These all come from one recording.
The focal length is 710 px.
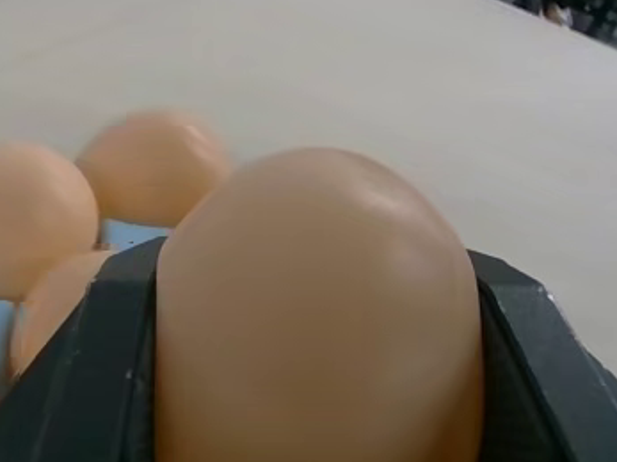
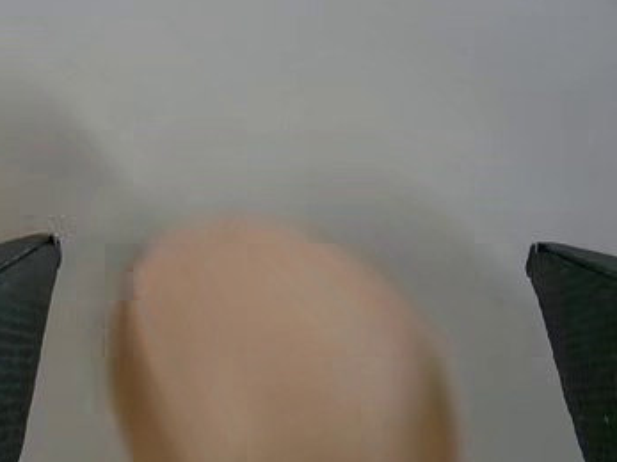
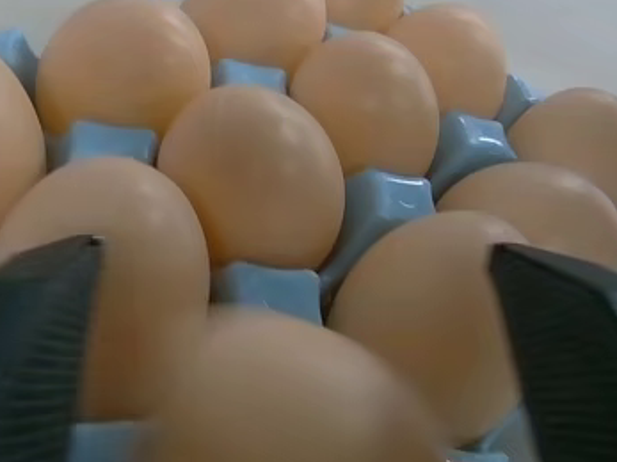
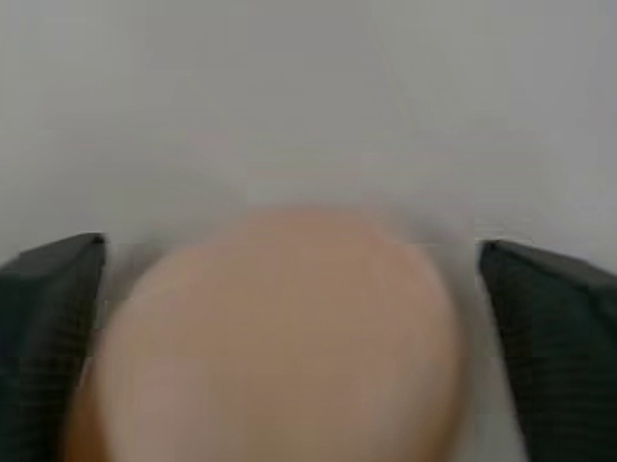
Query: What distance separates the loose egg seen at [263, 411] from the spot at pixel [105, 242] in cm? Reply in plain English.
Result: Around 4.1 centimetres.
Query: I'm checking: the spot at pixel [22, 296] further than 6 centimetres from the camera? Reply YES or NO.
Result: YES.
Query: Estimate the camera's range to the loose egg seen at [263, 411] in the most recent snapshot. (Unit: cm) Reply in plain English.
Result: I'd say 7.2 centimetres.
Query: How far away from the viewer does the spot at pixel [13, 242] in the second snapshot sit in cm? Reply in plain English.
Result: About 8.7 centimetres.
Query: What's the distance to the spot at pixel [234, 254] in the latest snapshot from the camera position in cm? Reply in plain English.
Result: Roughly 8.6 centimetres.
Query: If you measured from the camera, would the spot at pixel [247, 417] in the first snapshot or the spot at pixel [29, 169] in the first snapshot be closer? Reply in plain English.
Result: The spot at pixel [247, 417] in the first snapshot is closer.
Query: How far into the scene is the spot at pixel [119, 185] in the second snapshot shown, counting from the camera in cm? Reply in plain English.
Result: About 12.3 centimetres from the camera.
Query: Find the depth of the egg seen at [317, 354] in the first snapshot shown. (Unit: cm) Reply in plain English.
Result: The depth is 6.9 centimetres.
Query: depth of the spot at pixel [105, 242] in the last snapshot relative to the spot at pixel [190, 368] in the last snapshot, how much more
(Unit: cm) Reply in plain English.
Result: Roughly 2.5 centimetres.
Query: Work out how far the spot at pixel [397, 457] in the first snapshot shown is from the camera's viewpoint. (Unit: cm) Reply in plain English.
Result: Looks like 7.0 centimetres.
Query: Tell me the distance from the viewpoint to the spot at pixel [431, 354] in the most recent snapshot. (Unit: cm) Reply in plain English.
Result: The depth is 8.0 centimetres.
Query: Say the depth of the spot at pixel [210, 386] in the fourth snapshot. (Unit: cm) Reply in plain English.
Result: About 7.4 centimetres from the camera.
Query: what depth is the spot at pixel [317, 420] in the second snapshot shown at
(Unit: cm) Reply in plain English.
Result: About 8.6 centimetres from the camera.
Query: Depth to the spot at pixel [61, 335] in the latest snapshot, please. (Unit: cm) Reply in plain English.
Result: Close to 8.2 centimetres.
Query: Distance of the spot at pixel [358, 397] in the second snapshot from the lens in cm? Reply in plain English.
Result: Maybe 9.0 centimetres.
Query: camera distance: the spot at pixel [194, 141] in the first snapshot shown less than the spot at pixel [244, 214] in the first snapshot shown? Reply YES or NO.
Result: NO.
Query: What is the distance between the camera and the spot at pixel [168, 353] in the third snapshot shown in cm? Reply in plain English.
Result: I'd estimate 10.8 centimetres.
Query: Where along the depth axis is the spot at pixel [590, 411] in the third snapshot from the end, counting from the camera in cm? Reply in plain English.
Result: About 8.8 centimetres.
